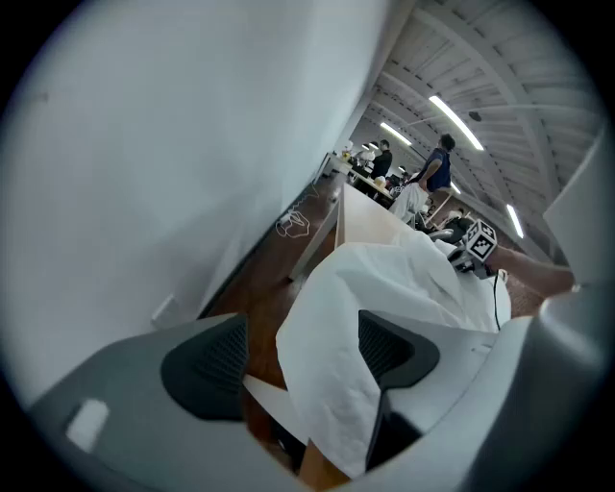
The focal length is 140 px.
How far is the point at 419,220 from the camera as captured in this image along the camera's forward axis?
172.7 centimetres

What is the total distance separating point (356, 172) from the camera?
1.73m

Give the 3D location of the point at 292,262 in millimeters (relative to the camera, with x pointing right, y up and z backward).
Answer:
(-111, -169, -1276)

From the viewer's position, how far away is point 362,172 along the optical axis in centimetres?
171.5

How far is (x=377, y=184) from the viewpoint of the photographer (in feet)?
5.69

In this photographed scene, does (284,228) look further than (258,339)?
Yes

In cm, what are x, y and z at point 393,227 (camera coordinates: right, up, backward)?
(35.9, 6.7, -53.3)

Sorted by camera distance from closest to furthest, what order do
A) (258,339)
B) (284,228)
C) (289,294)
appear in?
(258,339) → (289,294) → (284,228)

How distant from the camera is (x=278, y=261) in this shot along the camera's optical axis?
1221 millimetres

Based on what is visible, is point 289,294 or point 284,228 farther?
point 284,228

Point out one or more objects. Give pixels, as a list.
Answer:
- cloth (384, 279)

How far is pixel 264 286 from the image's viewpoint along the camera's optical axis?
3.347ft

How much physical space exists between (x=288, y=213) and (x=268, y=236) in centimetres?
52.2

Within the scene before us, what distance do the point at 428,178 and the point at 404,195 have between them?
0.33 meters

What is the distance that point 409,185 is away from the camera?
138.7cm

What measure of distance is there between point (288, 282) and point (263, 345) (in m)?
0.49

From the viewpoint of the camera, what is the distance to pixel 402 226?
2.024 feet

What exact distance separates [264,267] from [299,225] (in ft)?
2.44
